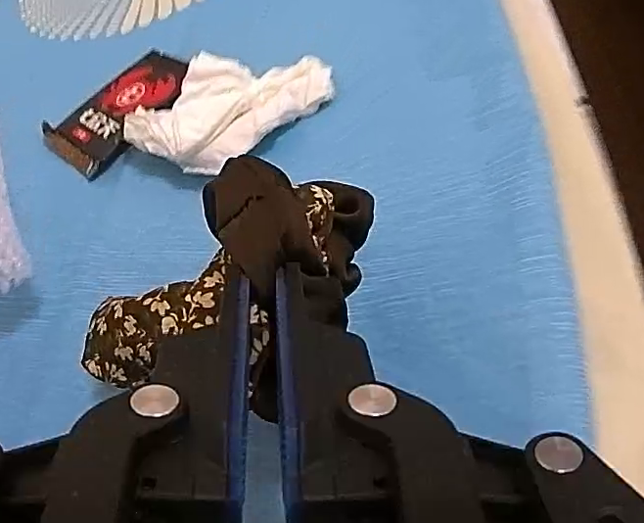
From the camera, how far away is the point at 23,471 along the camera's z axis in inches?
2.82

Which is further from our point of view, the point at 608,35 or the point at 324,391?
the point at 608,35

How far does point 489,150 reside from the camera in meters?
0.226

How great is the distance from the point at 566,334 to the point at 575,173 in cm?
6.7

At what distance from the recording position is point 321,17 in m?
0.313

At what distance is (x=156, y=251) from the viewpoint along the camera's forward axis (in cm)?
24.4

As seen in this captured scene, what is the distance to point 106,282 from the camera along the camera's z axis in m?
0.240

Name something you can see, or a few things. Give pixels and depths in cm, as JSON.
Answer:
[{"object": "black floral cloth", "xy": [279, 220], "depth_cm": 12.3}]

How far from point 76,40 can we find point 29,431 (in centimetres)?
29.2

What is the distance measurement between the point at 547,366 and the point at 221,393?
115 millimetres

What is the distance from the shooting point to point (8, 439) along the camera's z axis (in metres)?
0.201

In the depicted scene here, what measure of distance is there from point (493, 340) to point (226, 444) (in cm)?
12.1

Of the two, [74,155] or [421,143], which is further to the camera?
[74,155]

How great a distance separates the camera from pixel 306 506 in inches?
2.81

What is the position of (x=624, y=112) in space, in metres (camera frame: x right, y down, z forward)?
(0.406, -0.177, 0.710)

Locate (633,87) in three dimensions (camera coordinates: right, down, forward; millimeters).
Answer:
(438, -217, 730)

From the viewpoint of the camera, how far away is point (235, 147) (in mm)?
252

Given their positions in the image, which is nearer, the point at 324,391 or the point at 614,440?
the point at 324,391
